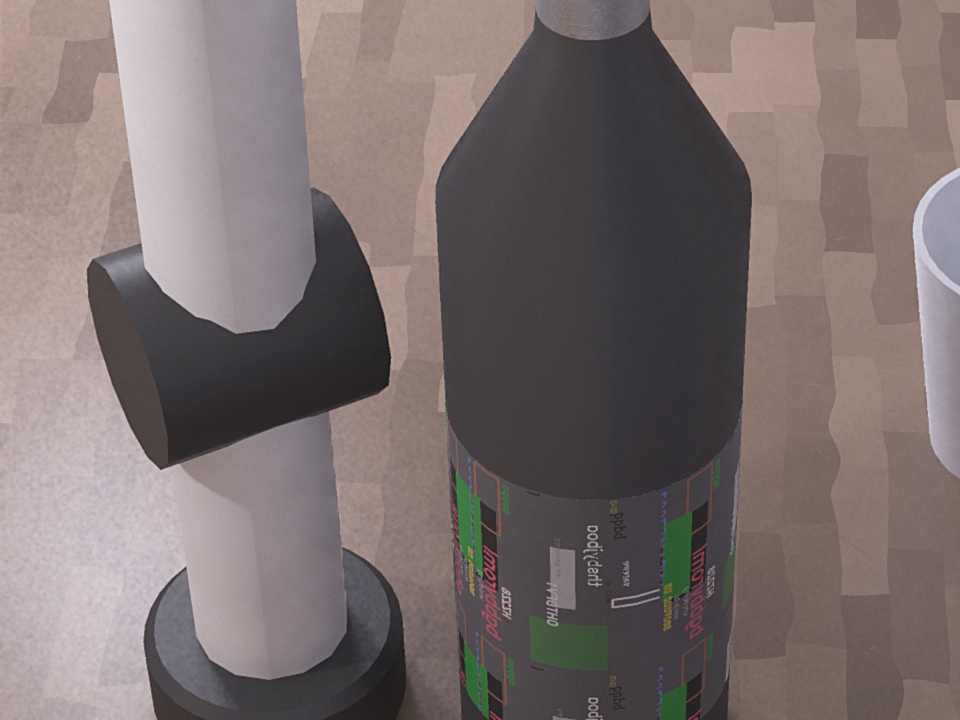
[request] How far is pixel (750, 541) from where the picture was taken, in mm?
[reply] Around 1003 mm.
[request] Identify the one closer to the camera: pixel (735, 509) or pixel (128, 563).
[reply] Pixel (735, 509).
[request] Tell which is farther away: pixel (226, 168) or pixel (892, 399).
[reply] Pixel (892, 399).
